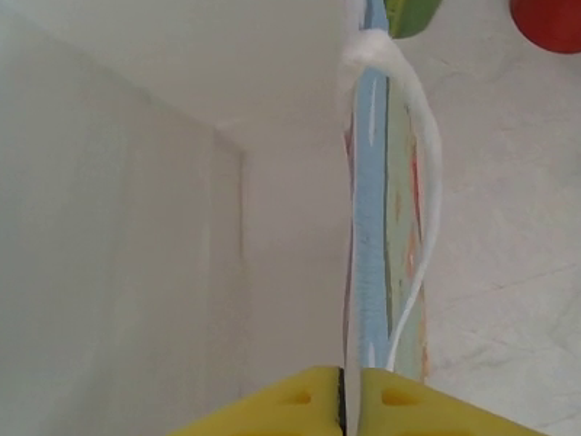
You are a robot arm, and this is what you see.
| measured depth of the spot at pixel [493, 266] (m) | 0.42 |
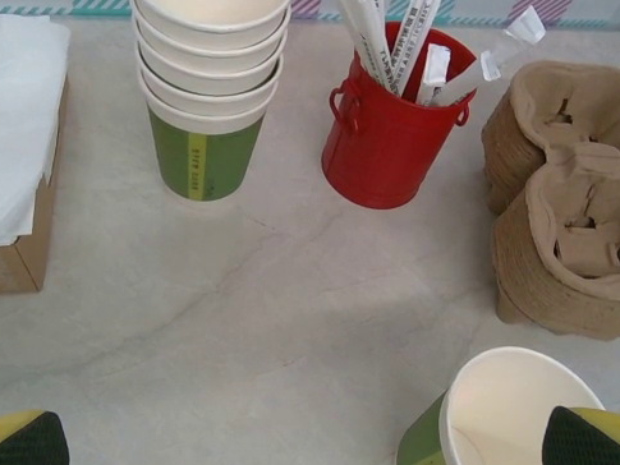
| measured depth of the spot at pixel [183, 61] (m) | 0.27 |
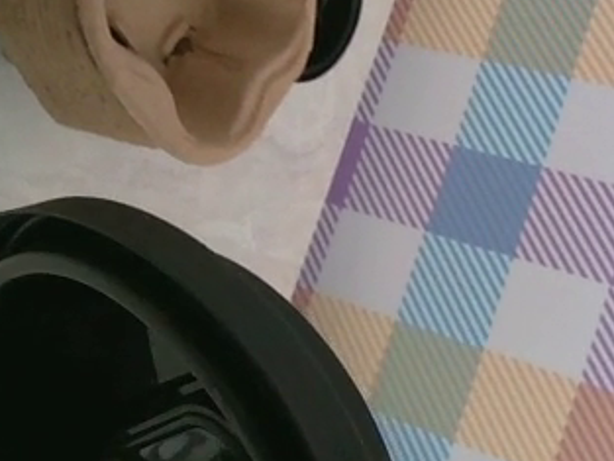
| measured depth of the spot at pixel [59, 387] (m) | 0.13 |
